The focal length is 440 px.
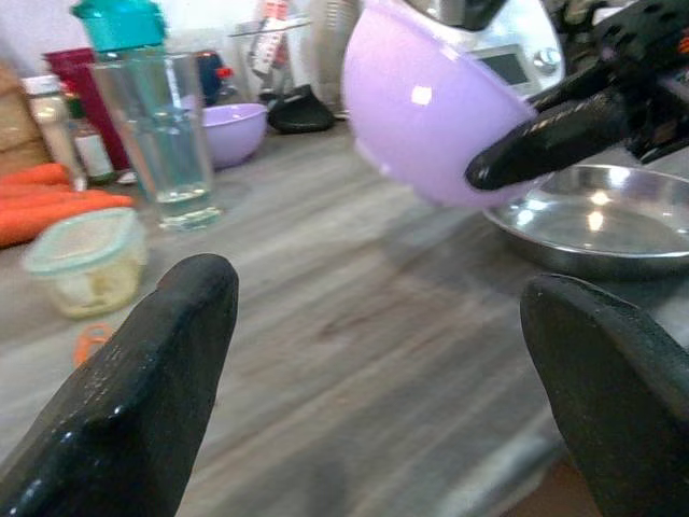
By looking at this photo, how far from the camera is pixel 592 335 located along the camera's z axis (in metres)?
0.073

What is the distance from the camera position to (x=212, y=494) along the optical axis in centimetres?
17.1

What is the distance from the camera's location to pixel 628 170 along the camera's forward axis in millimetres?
328

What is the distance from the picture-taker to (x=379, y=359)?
22.7 cm

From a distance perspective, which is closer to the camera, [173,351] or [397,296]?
[173,351]

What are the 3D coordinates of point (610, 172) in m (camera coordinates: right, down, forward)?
(0.207, -0.068, 0.334)

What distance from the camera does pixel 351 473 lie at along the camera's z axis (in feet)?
0.566

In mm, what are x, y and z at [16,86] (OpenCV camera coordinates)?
(-391, -206, 514)

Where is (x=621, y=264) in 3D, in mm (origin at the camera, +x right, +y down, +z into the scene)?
(153, 3, 238)

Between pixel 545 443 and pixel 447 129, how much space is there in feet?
0.462

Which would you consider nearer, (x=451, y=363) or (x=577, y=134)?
(x=577, y=134)

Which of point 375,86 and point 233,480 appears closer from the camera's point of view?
point 233,480

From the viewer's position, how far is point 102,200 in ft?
1.419

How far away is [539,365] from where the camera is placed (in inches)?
3.61

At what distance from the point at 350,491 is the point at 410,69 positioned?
0.180 m

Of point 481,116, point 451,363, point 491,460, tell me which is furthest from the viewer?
point 451,363

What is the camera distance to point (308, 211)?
16.16 inches

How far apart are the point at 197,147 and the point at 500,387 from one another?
1.054 feet

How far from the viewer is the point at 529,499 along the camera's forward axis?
0.528 ft

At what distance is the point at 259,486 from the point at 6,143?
21.59 inches

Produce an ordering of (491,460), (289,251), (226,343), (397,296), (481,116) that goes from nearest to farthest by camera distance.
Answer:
(226,343), (491,460), (481,116), (397,296), (289,251)

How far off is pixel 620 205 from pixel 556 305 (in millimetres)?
300

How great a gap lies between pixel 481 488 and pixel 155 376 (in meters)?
0.147
